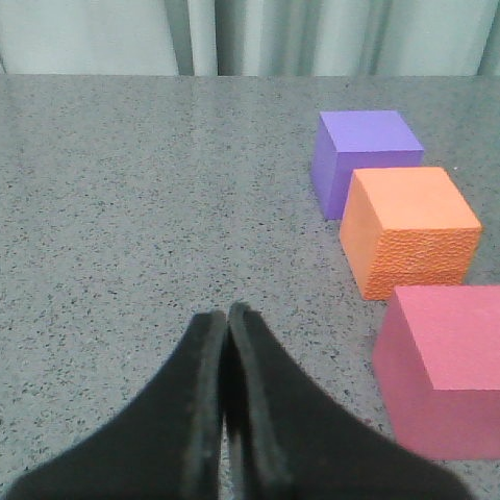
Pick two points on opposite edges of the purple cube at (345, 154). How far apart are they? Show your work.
Physical size ≈ 8.2 cm
Edge pixels: (311, 178), (401, 117)
Size in the image = √((401 − 311)² + (178 − 117)²) = 109 px
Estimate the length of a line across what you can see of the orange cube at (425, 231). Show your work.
Physical size ≈ 9.5 cm
Edge pixels: (340, 235), (481, 230)
Size in the image = √((481 − 340)² + (235 − 230)²) = 141 px
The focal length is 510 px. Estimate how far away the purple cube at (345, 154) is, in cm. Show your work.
Depth = focal length × physical size / size in the image = 510 × 8.2 / 109 = 38.4 cm
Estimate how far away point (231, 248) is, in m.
0.360
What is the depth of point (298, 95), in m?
0.557
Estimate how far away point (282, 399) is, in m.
0.079
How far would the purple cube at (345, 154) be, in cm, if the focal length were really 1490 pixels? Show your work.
Depth = focal length × physical size / size in the image = 1490 × 8.2 / 109 = 112.1 cm
